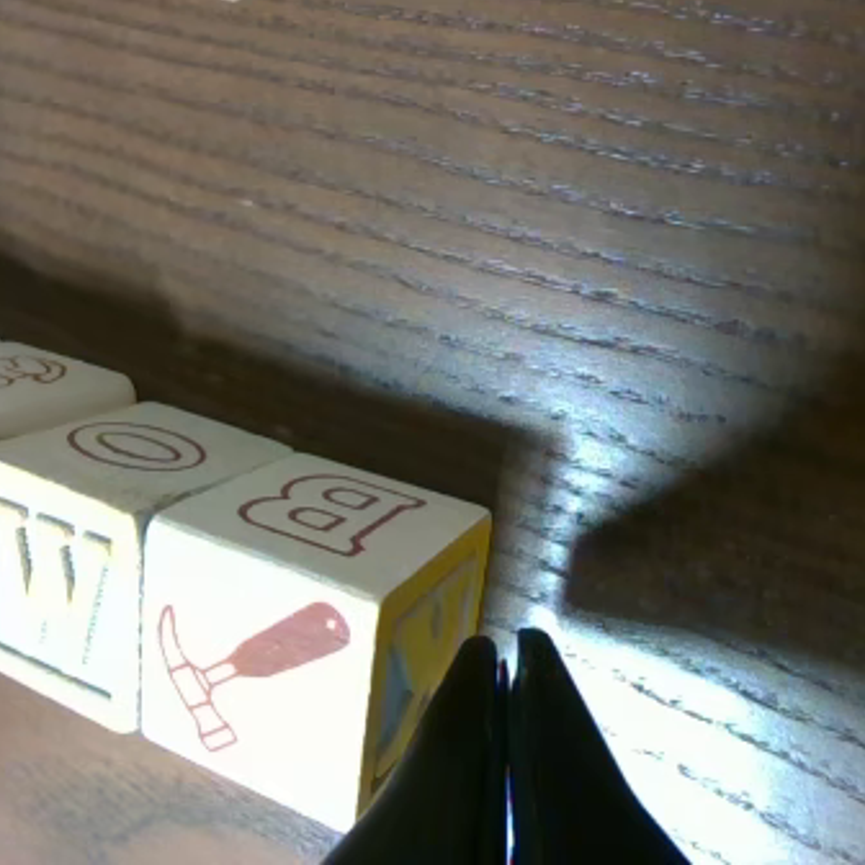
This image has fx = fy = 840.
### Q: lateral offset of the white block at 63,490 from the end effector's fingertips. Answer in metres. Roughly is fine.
0.05 metres to the left

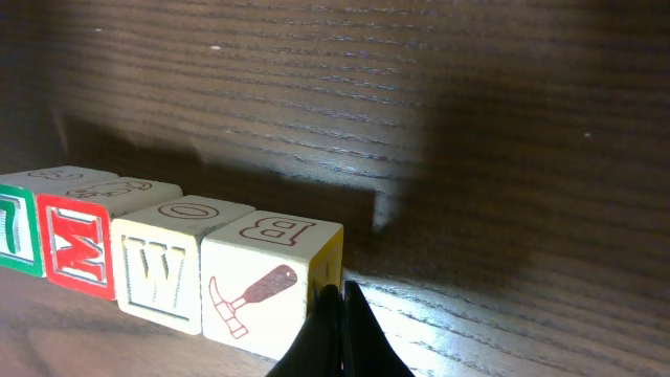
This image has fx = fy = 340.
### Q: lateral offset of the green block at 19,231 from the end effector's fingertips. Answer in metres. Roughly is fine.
0.10 metres to the left

